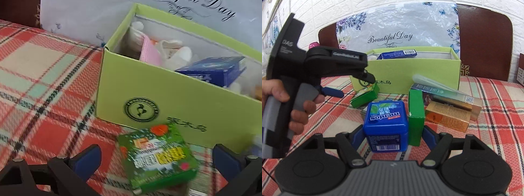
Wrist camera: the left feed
Question: Camera distance of the blue carton at (213, 69) in inches? Roughly is fine.
Answer: The depth is 9 inches.

Question: What distance is there between the small green packet at (156, 158) and the blue carton at (213, 69) in inches? Roughly is fine.
Answer: That's roughly 5 inches.

